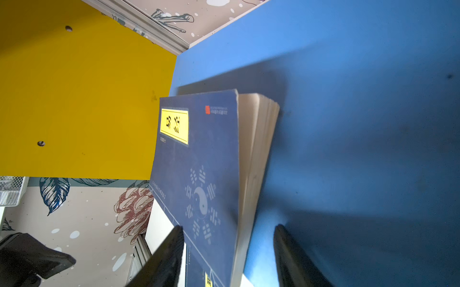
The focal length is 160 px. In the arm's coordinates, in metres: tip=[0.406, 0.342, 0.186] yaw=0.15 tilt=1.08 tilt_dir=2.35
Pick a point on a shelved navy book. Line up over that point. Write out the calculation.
Shelved navy book: at (200, 193)
Where the gripper would land: (236, 231)
Gap right in the image ≈ -0.037 m
Gap up in the image ≈ 0.022 m
Image right, in the arm's axes = (cos(yaw), sin(yaw)) = (cos(0.15), sin(0.15)) = (0.989, 0.149)
Image up, in the arm's axes = (-sin(yaw), cos(yaw)) = (-0.149, 0.989)
Move = gap right * image right + gap up * image up = -0.037 * (0.989, 0.149) + 0.022 * (-0.149, 0.989) = (-0.040, 0.016) m
Goal = tip + move = (0.406, 0.342) + (-0.040, 0.016) = (0.366, 0.358) m
Distance to move = sqrt((-0.040)^2 + 0.016^2) = 0.043 m
Already lined up (within 0.02 m)? 0.043 >= 0.02, so no
